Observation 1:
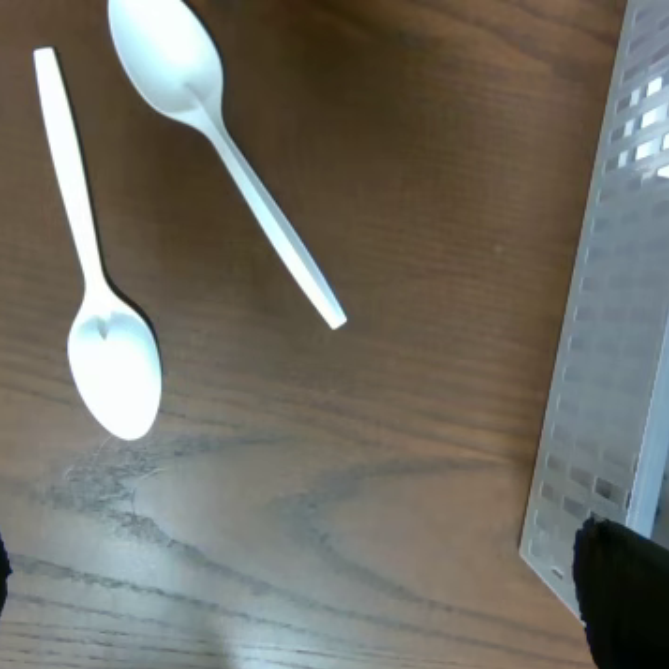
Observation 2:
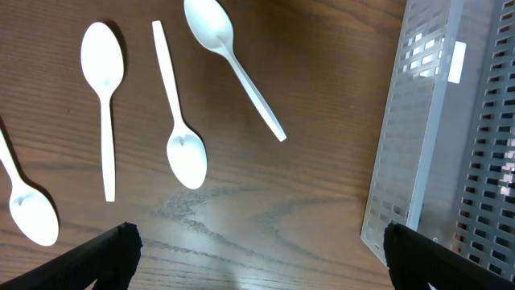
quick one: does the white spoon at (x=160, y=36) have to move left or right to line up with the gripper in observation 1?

Right

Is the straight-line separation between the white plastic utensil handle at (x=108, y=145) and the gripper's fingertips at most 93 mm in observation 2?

No

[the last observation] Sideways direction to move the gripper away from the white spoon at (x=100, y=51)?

Right

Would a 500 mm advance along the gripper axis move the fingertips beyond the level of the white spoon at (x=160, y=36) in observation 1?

Yes

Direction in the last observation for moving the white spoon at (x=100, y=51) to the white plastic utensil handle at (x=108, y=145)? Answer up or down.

Down

